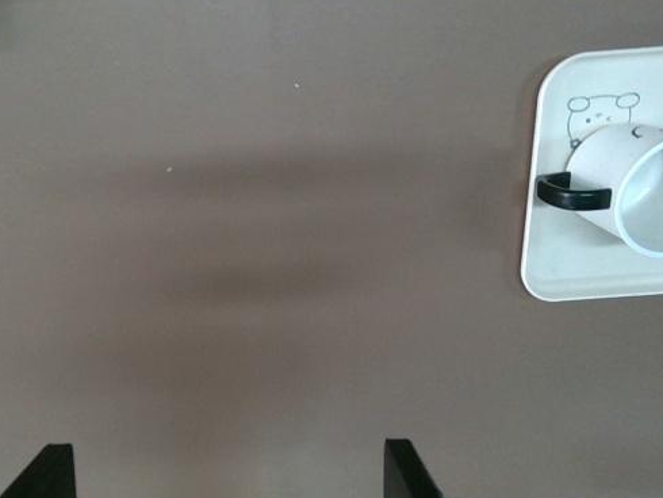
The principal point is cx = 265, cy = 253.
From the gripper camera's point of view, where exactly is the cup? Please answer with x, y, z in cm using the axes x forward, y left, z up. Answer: (37.0, -25.9, 5.8)
